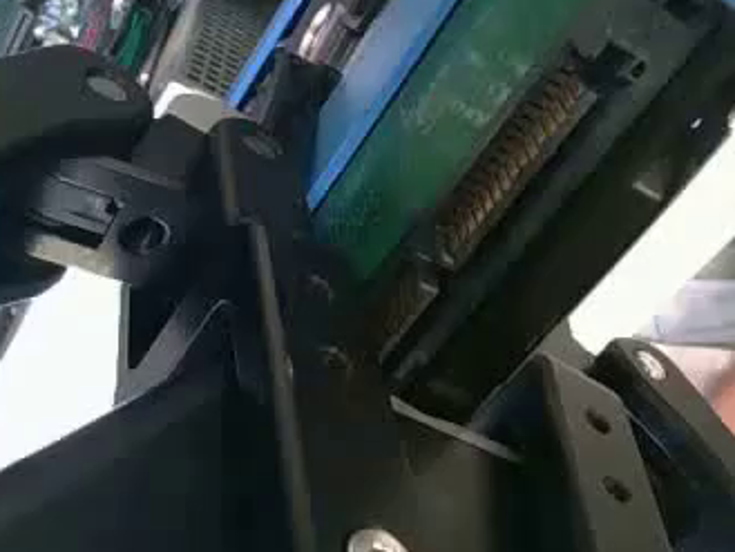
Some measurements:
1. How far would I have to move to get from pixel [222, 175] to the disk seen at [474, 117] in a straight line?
0.031 m.
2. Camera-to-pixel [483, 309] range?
0.107 m.
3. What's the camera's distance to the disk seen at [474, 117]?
0.105 m.
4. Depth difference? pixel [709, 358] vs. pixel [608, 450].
0.715 m.
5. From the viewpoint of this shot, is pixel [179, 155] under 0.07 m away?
No.
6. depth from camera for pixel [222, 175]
0.104 m.
